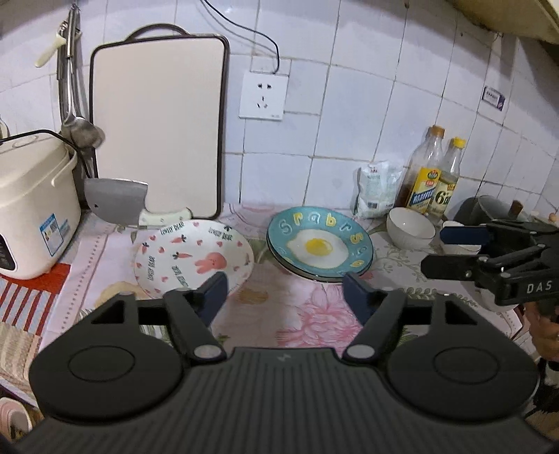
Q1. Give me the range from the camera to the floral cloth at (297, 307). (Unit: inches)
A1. 15.0 inches.

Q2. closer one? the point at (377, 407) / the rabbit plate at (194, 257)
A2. The point at (377, 407).

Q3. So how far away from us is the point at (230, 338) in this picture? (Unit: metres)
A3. 0.322 metres.

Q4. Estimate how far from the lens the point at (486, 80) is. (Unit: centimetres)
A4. 47.3 centimetres.

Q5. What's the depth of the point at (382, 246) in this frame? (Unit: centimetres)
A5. 52.9 centimetres.

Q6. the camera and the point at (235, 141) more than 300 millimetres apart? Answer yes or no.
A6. Yes.

